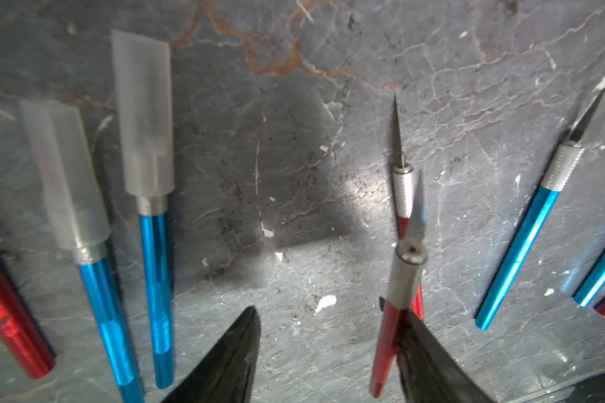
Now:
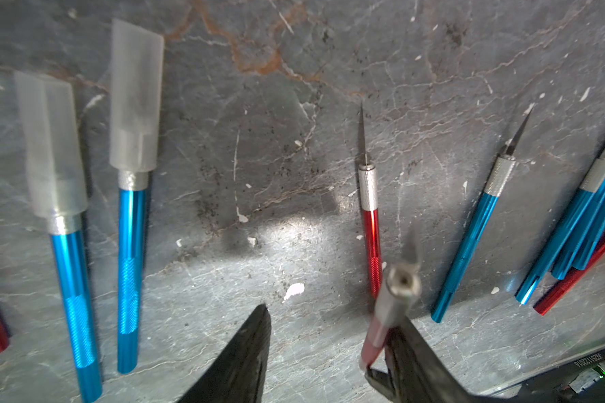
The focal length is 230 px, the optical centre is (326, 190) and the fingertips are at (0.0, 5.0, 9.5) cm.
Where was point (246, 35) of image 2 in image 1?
[259, 31]
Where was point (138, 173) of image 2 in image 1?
[155, 198]
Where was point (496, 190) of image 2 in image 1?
[557, 184]
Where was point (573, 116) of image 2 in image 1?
out of view
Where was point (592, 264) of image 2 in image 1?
out of view
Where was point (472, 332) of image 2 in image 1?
[521, 336]
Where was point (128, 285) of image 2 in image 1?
[158, 308]
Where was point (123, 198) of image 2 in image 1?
[143, 223]
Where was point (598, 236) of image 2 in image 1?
out of view
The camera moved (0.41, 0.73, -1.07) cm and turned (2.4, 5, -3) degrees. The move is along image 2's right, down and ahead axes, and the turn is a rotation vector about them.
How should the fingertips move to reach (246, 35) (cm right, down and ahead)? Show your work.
Match in image 1: (259, 31)
Lens distortion: small
Without the rotation = (259, 31) rotated by (-2.4, -5, 3) degrees = (247, 37)
Disparity in y = 37 - 35 = 2 px, too small to triangulate
Depth by eye ≈ 7.7 cm
Right of the camera ≈ -2.7 cm
Down from the camera ≈ -4.9 cm
Offset = (right, down, depth) - fingertips = (-2.7, -4.9, 7.7) - (0.0, 5.0, 9.5) = (-2.7, -9.9, -1.8) cm
Between the fingers? no
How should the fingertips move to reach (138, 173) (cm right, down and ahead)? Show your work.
Match in image 1: (155, 198)
Lens distortion: small
Without the rotation = (155, 198) rotated by (-2.4, -5, 3) degrees = (121, 198)
Disparity in y = 198 - 173 = 25 px
Pixels from centre = 198 - 190 = 8 px
Depth = (focal length × move down - pixels from centre × move ahead) / disparity = (230 × 0.73 - 8 × (-1.07)) / 25 = (167.9 - (-8.56)) / 25 = 176.46 / 25 = 7.1 cm
Right of the camera = (x - centre x) × depth / focal length = (138 - 326) × 7.1 / 230 = -5.8 cm
Down from the camera = (y - centre y) × depth / focal length = (173 - 190) × 7.1 / 230 = -0.5 cm
Offset = (right, down, depth) - fingertips = (-5.8, -0.5, 7.1) - (0.0, 5.0, 9.5) = (-5.8, -5.5, -2.4) cm
Between the fingers? no
